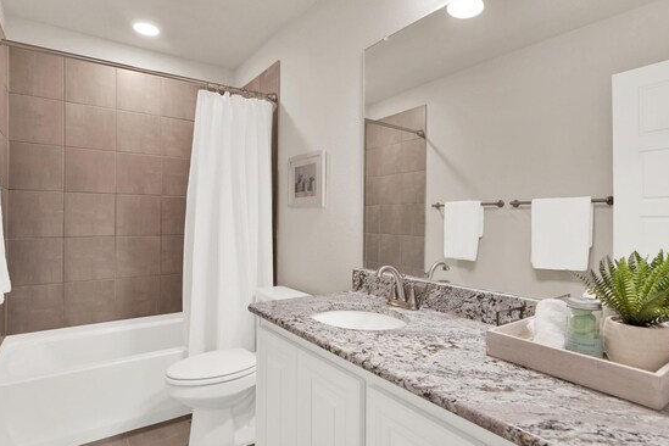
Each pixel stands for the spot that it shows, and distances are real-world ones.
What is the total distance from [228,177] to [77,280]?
4.70 feet

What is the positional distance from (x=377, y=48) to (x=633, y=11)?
3.49 ft

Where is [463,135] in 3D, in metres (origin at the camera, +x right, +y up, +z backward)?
(0.49, 0.33, -1.45)

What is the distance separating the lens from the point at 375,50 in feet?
6.04

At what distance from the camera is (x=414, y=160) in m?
1.65

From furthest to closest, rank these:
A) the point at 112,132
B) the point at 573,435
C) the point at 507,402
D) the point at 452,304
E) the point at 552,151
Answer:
the point at 112,132 > the point at 452,304 > the point at 552,151 > the point at 507,402 > the point at 573,435

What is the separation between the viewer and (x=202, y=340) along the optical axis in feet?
7.51

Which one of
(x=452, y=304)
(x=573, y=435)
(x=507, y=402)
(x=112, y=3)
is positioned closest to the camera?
(x=573, y=435)

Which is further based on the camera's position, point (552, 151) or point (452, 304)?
point (452, 304)

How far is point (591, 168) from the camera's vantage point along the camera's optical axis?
1.07m

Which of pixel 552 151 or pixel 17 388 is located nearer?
pixel 552 151

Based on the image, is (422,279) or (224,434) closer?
(422,279)

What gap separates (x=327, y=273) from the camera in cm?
219

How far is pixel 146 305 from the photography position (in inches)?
120

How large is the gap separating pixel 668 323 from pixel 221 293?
2.02 metres

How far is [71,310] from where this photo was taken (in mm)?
2770

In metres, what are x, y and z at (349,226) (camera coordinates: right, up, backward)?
(0.08, -0.02, -2.03)

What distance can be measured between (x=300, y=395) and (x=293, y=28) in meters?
2.22

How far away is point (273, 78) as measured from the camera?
2762 millimetres

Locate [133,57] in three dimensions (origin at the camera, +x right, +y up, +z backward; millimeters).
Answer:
(-1541, 1269, -3004)

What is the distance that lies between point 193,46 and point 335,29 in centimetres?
141

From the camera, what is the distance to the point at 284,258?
2.64m

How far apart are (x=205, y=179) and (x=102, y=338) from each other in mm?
1406
